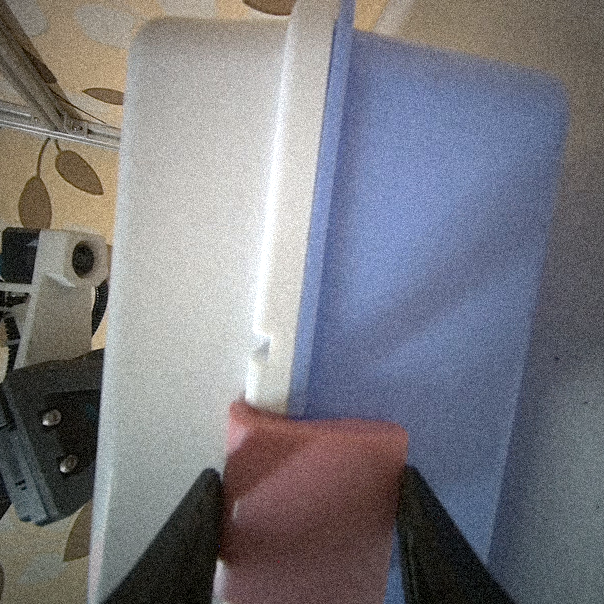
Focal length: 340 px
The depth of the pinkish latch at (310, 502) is 8.4 centimeters.
